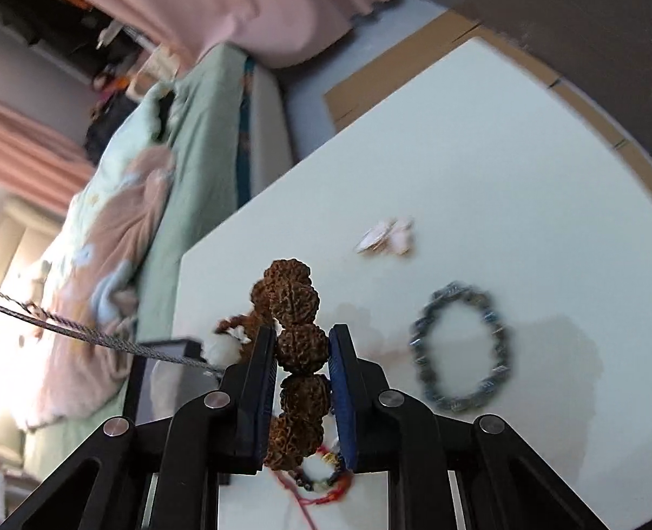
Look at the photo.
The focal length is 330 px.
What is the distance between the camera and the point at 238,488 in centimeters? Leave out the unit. 21.0
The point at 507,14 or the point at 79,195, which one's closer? point at 507,14
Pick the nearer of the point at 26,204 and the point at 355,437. point at 355,437
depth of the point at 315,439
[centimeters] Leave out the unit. 11.0
